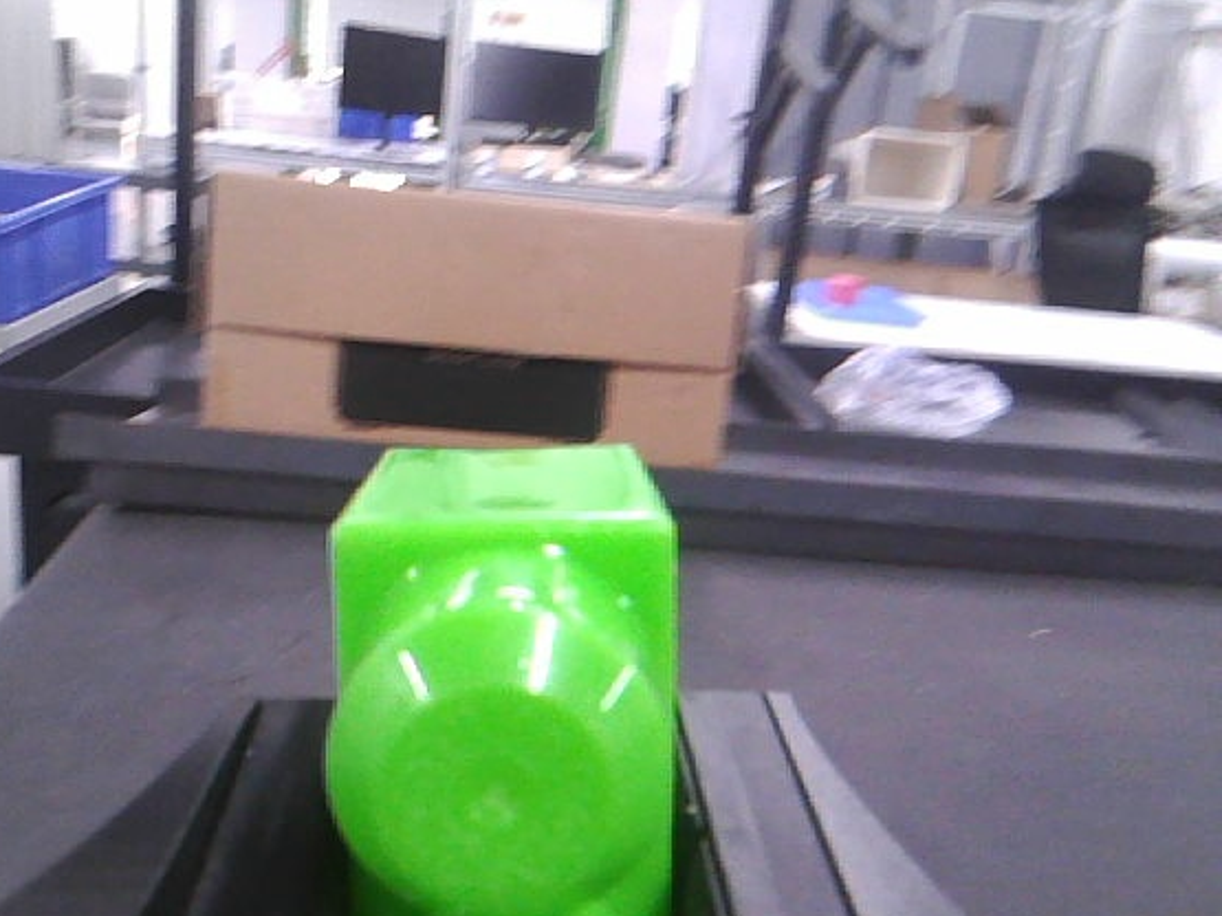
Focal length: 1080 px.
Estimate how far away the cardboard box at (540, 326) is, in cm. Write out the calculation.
Physical size ≈ 45.2 cm
Edge pixels: (209, 300), (738, 342)
Size in the image = √((738 − 209)² + (342 − 300)²) = 531 px
Depth = focal length × physical size / size in the image = 1080 × 45.2 / 531 = 91.9 cm
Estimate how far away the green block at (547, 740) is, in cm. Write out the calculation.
Physical size ≈ 2.9 cm
Edge pixels: (331, 740), (672, 740)
Size in the image = 672 − 331 = 341 px
Depth = focal length × physical size / size in the image = 1080 × 2.9 / 341 = 9.2 cm
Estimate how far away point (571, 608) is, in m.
0.09
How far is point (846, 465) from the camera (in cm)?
119.1
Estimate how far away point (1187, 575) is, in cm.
100.2
